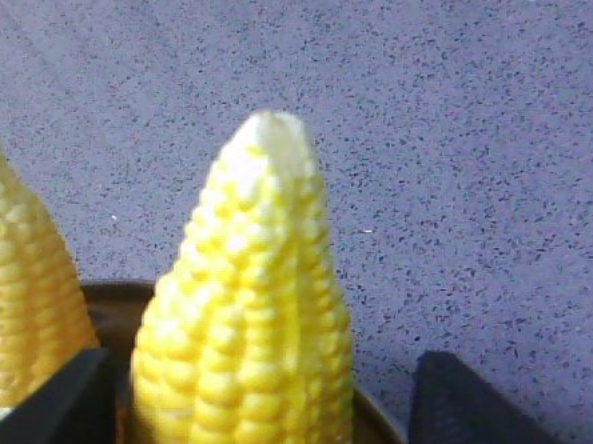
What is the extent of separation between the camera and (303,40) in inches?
17.61

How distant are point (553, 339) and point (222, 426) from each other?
208 mm

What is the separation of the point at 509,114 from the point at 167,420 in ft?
0.960

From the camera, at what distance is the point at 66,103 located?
49.9 cm

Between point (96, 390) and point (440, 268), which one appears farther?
point (440, 268)

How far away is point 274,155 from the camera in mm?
101

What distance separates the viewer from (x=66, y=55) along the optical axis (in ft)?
1.773

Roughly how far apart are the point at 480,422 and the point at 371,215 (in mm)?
253

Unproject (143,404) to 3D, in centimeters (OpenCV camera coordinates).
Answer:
(-2.6, 3.1, 11.0)

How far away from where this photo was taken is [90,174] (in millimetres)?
439

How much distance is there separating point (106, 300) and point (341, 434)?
91 millimetres

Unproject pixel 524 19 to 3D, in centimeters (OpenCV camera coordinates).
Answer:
(13.0, -11.6, 39.1)

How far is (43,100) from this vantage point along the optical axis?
511 mm

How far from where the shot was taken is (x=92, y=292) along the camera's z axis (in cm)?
18.5

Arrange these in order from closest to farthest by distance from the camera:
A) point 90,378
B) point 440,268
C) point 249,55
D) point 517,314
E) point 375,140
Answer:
point 90,378 < point 517,314 < point 440,268 < point 375,140 < point 249,55

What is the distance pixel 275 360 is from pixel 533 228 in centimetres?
23.5

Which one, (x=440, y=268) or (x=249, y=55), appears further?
(x=249, y=55)

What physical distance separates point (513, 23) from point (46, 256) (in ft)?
1.074

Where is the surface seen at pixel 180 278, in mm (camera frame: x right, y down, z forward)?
(-19, 9, 109)

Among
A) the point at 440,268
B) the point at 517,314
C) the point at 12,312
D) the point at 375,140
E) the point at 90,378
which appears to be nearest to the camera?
the point at 90,378

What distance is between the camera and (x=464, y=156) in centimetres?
34.6

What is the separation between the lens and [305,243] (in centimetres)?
10.2

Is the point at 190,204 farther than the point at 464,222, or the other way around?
the point at 190,204
